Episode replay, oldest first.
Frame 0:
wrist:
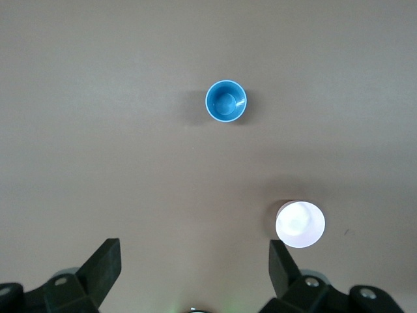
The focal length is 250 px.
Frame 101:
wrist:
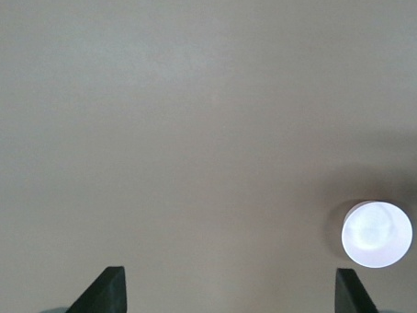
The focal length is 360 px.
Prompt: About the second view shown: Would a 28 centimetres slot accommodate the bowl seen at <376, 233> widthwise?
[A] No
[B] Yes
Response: [B]

